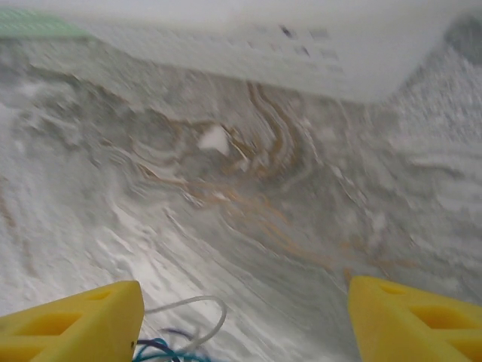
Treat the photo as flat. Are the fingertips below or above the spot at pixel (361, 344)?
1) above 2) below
1
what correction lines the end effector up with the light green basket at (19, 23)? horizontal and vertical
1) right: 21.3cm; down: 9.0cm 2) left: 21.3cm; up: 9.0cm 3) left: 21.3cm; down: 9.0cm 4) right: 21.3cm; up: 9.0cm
2
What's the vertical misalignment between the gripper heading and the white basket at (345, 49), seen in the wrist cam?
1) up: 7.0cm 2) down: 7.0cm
1
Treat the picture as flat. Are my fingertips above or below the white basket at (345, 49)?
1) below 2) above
1
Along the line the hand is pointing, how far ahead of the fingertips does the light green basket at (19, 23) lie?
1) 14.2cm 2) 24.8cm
2
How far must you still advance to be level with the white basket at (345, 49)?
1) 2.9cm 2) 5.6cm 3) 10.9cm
1
